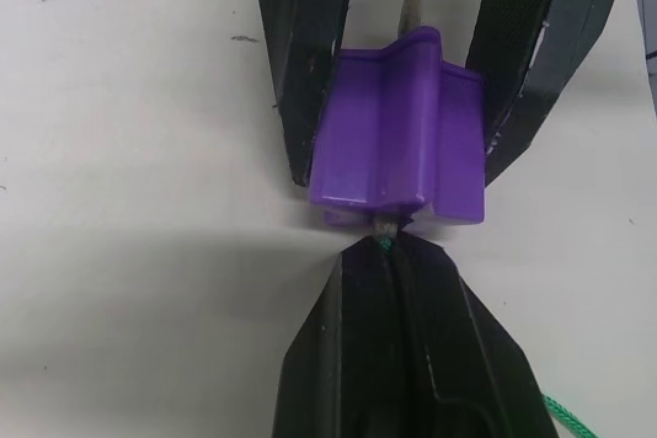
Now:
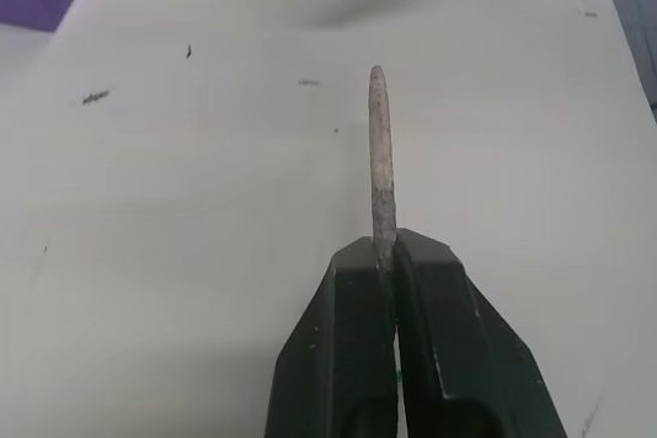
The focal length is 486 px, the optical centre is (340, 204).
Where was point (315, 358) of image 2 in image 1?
on the gripper
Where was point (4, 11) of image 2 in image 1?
out of view
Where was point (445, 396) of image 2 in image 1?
on the gripper
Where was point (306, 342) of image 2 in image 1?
on the gripper
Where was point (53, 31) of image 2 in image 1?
out of view
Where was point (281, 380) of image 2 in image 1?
on the gripper
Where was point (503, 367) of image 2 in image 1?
on the gripper
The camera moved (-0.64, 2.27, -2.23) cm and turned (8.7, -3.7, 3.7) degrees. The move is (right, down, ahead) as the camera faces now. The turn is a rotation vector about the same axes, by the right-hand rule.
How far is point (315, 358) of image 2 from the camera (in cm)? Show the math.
Match in image 1: it moves with the camera, so can't triangulate
Depth by eye: about 6.5 cm
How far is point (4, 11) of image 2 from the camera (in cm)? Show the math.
Match in image 1: out of view, so can't triangulate
Depth by eye: about 15.3 cm
